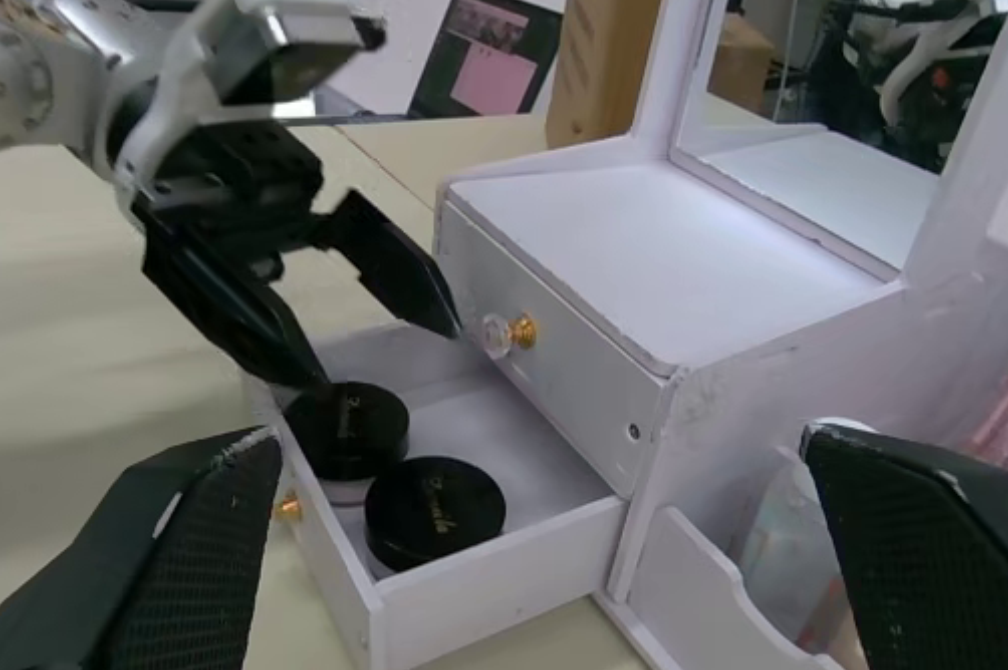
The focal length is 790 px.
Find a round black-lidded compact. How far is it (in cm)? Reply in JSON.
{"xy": [432, 508], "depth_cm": 29.6}
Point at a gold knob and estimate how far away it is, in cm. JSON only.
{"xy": [523, 327], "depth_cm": 30.4}
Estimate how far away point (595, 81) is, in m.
0.537
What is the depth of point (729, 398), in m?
0.260
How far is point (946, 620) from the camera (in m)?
0.074
